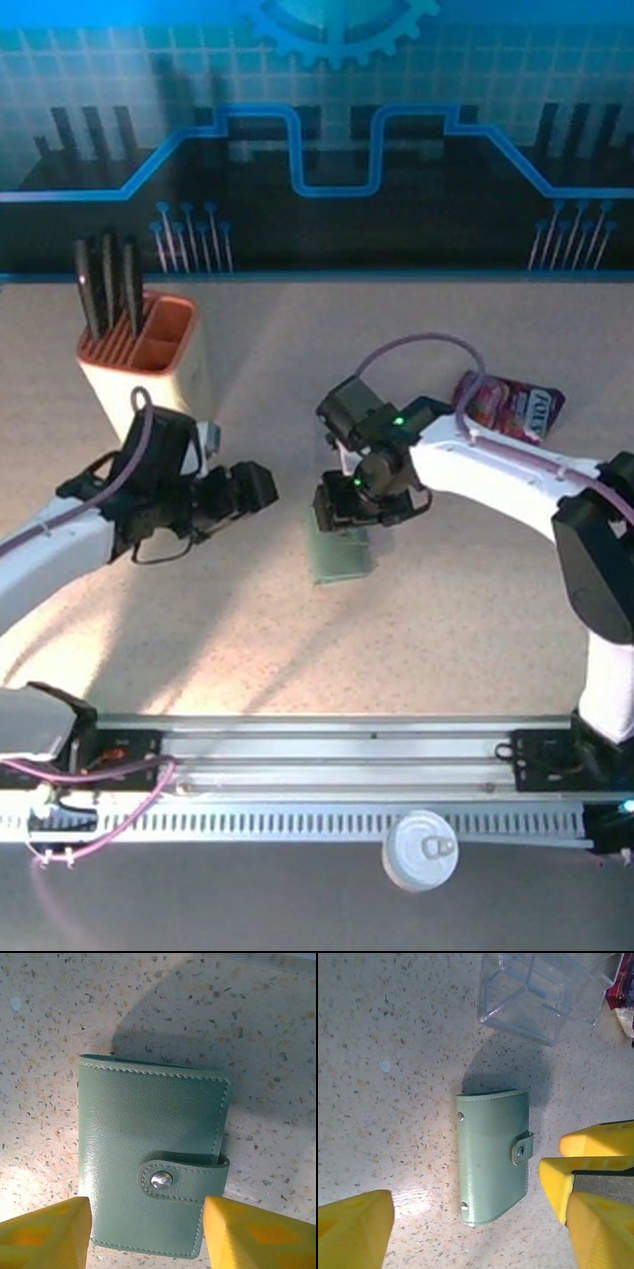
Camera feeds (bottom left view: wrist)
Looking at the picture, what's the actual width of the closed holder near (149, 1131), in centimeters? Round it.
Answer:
about 8 cm
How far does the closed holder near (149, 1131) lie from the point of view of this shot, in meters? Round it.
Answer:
about 0.12 m
